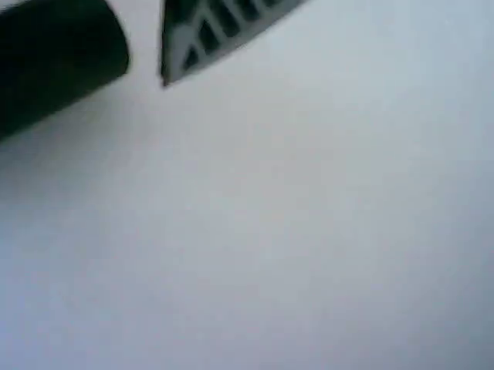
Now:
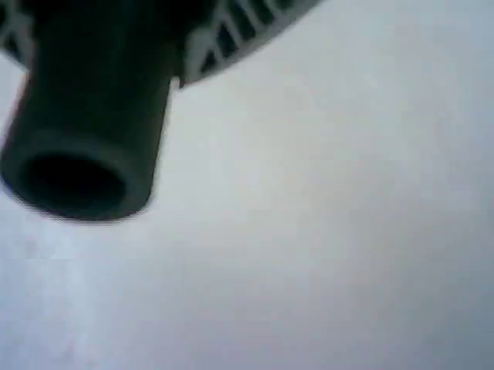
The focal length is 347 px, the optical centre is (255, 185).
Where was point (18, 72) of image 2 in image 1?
[188, 105]
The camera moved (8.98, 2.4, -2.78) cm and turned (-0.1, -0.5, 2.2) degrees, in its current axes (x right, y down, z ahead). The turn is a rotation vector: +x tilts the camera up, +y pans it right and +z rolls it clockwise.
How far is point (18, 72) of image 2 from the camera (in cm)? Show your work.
Match in image 1: (188, 105)
Lens distortion: small
Without the rotation = (188, 105) rotated by (0.1, 0.5, -2.2) degrees = (188, 107)
Disparity in x = 188 − 18 = 170 px
Pixels from centre = 188 − 255 = -67 px
Depth = (focal length × move right − pixels from centre × move ahead) ÷ disparity = (347 × 8.98 − (-67) × (-2.78)) ÷ 170 = (3116.06 − 186.26) ÷ 170 = 2929.8 ÷ 170 = 17.2 cm
